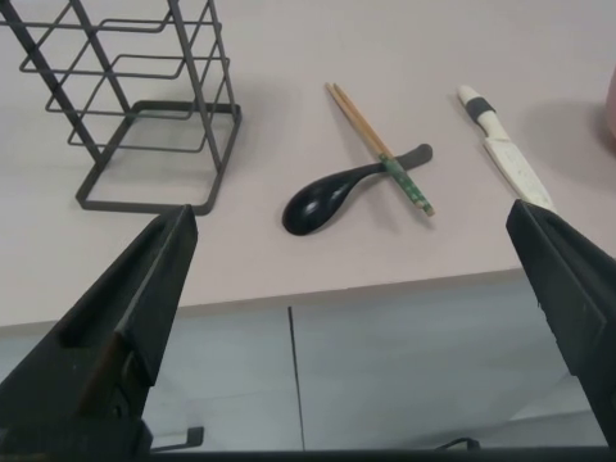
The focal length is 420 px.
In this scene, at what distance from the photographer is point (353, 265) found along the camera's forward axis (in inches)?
12.95

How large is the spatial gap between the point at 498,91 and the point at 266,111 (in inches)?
11.23

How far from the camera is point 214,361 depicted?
0.42 metres

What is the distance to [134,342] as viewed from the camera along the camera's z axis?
0.276ft

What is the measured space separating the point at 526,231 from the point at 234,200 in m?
0.29

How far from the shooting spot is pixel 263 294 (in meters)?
0.31

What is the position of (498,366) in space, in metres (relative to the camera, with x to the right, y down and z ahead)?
(0.263, 0.187, 0.570)

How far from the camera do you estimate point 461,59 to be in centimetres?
56.8

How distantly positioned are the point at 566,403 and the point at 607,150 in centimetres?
82.1

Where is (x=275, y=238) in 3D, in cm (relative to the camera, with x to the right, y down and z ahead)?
(-2.7, 0.6, 34.7)

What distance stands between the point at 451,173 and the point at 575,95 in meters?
0.24

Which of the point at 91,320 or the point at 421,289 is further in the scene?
the point at 421,289

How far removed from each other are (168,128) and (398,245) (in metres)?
0.27

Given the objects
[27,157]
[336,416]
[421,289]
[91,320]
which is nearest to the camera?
[91,320]

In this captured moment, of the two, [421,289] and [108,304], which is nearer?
[108,304]

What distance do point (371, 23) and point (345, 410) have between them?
23.02 inches

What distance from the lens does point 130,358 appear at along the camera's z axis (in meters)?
0.08

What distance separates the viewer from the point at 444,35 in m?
0.62

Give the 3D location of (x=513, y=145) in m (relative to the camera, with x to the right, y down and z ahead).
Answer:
(0.207, -0.086, 0.418)

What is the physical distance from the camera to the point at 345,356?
45.4 centimetres

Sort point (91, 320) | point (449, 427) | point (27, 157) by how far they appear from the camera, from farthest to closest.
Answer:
point (449, 427) > point (27, 157) > point (91, 320)

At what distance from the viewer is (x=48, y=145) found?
1.434 ft
